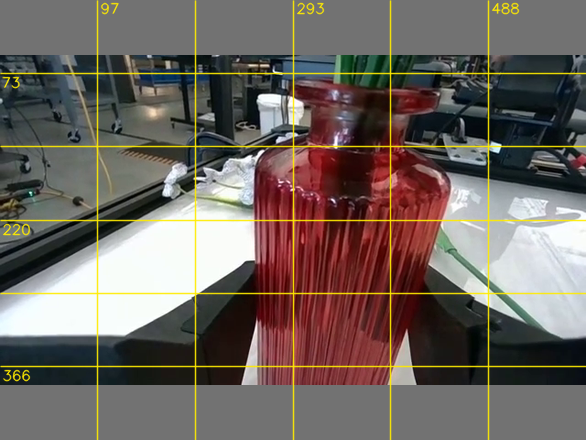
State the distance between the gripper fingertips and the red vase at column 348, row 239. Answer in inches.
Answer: The Euclidean distance from the gripper fingertips to the red vase at column 348, row 239 is 1.7 inches.
